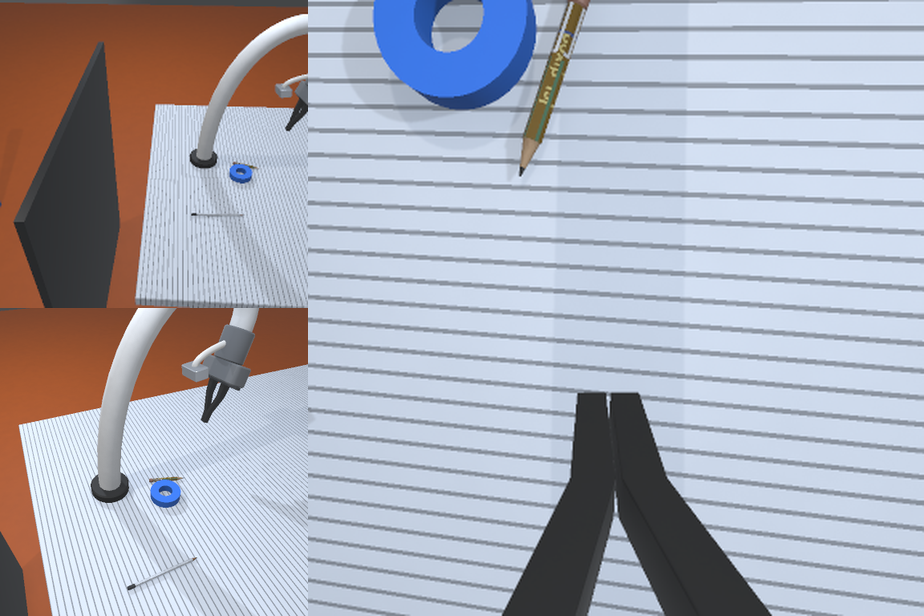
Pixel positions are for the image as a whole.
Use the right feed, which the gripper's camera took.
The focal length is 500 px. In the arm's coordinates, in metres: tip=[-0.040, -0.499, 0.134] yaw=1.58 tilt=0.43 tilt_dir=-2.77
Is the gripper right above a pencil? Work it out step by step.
Pencil: pixel (552, 79)
Spot straight below the gripper: (626, 337)
Offset right in the picture ≈ -0.034 m
Offset up in the picture ≈ 0.117 m
Picture right, in the arm's axes = (cos(yaw), sin(yaw)) = (cos(1.58), sin(1.58)) = (-0.009, 1.000)
Picture up, in the arm's axes = (-sin(yaw), cos(yaw)) = (-1.000, -0.009)
Move = offset right * picture right + offset up * picture up = -0.034 * (-0.009, 1.000) + 0.117 * (-1.000, -0.009) = (-0.117, -0.035) m
Target = tip + move = (-0.040, -0.499) + (-0.117, -0.035) = (-0.157, -0.534) m
Length of the move = sqrt((-0.117)^2 + (-0.035)^2) = 0.122 m
Lined up (within 0.02 m)? 0.122 >= 0.02, so no
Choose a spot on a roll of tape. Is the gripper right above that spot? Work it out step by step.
Roll of tape: pixel (466, 68)
Spot straight below the gripper: (626, 337)
Offset right in the picture ≈ -0.071 m
Offset up in the picture ≈ 0.121 m
Picture right, in the arm's axes = (cos(yaw), sin(yaw)) = (cos(1.58), sin(1.58)) = (-0.009, 1.000)
Picture up, in the arm's axes = (-sin(yaw), cos(yaw)) = (-1.000, -0.009)
Move = offset right * picture right + offset up * picture up = -0.071 * (-0.009, 1.000) + 0.121 * (-1.000, -0.009) = (-0.120, -0.072) m
Target = tip + move = (-0.040, -0.499) + (-0.120, -0.072) = (-0.160, -0.571) m
Length of the move = sqrt((-0.120)^2 + (-0.072)^2) = 0.140 m
Lined up (within 0.02 m)? 0.140 >= 0.02, so no
